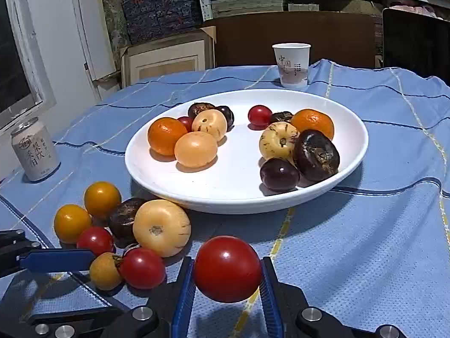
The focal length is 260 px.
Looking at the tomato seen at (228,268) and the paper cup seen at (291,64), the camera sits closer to the tomato.
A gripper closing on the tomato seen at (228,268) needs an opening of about 1.1 inches.
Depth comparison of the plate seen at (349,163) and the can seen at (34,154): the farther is the can.
